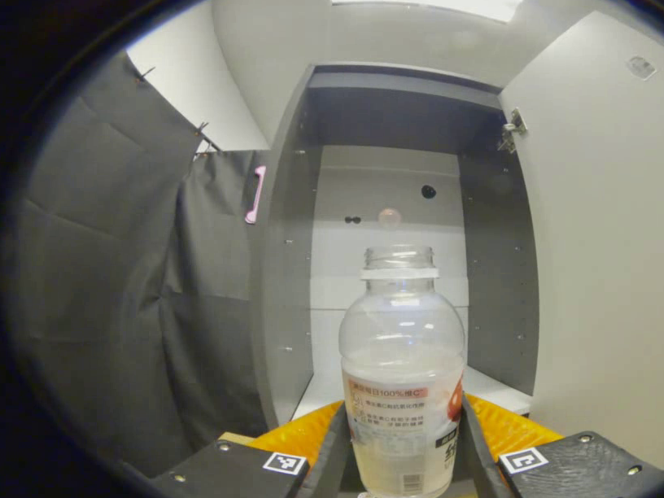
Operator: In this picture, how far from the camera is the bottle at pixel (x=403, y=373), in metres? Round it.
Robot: About 0.09 metres.
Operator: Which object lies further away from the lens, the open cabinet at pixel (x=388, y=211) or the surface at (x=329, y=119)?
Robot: The open cabinet at pixel (x=388, y=211).
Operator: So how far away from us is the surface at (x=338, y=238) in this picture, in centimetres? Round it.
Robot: About 58 centimetres.
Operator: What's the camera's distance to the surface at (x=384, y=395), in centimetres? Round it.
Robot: About 9 centimetres.
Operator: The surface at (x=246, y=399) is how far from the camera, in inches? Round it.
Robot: About 31 inches.
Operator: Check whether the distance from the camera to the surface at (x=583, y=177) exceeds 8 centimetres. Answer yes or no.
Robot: Yes.
